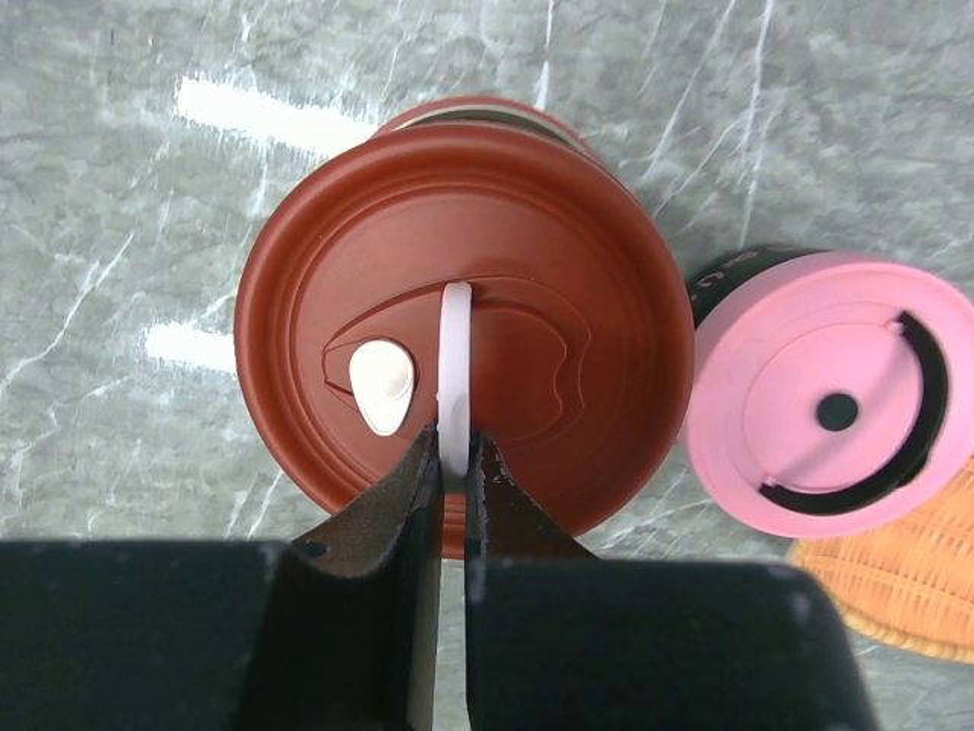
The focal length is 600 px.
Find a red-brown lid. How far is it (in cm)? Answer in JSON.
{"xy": [583, 326], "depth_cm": 14.1}
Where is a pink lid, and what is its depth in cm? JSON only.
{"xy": [833, 373], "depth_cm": 23.4}
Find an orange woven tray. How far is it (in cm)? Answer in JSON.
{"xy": [898, 579], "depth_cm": 34.8}
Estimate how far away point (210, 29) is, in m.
0.252
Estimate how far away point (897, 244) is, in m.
0.297
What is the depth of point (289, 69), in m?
0.259
